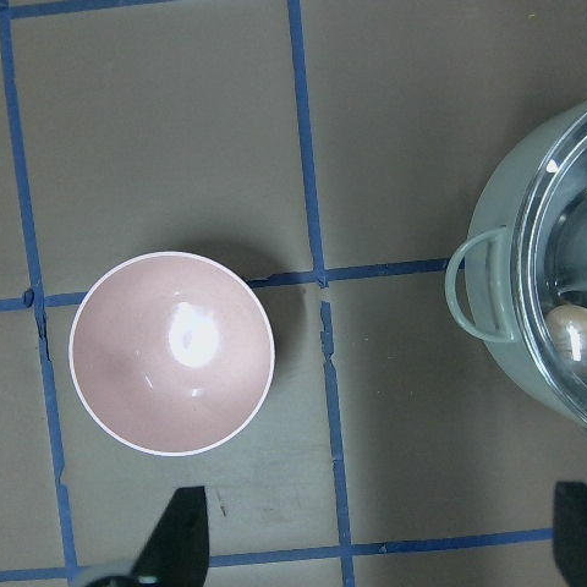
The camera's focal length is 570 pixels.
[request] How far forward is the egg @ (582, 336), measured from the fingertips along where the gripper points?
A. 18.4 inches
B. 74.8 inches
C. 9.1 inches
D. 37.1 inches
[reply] C
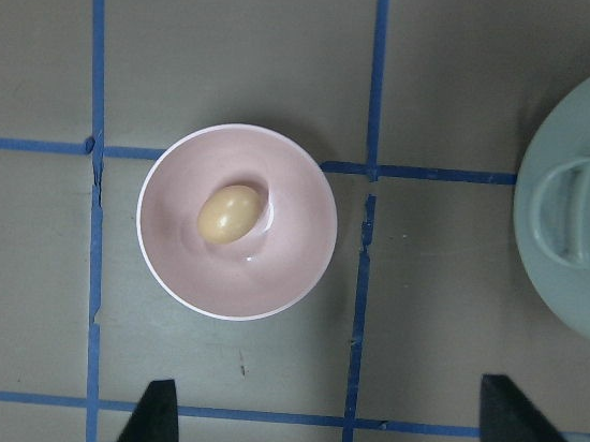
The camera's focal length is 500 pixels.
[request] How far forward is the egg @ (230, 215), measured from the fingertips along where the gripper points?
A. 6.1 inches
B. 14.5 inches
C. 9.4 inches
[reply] C
